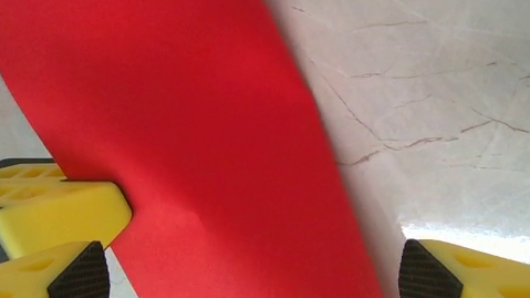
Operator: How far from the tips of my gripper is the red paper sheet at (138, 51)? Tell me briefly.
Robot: Measured at the fingertips, my distance to the red paper sheet at (138, 51) is 8.4 centimeters.
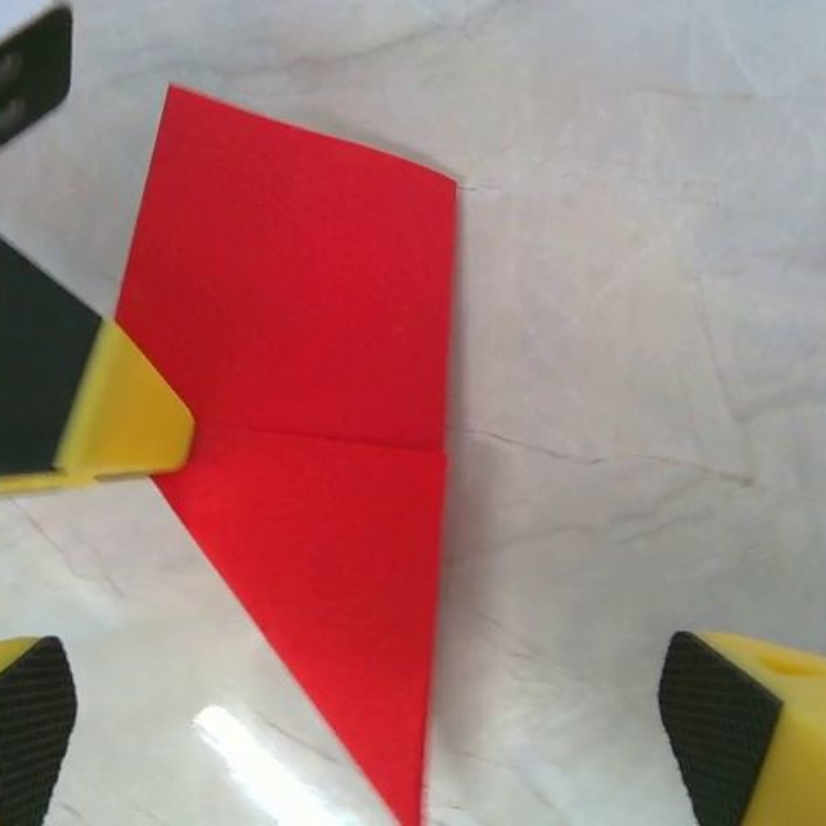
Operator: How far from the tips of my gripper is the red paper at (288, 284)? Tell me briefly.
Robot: Measured at the fingertips, my distance to the red paper at (288, 284) is 14.4 centimeters.
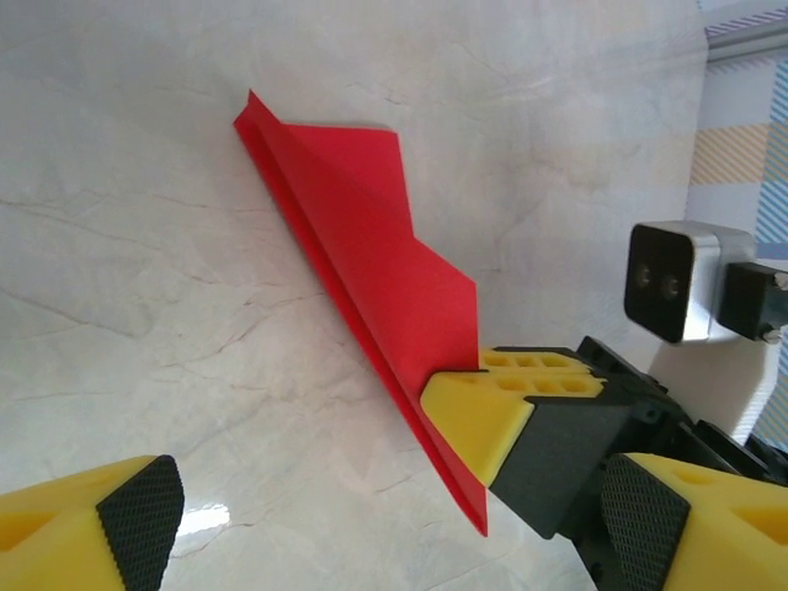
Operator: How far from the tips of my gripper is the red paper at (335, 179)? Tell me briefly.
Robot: Measured at the fingertips, my distance to the red paper at (335, 179) is 10.4 centimeters.
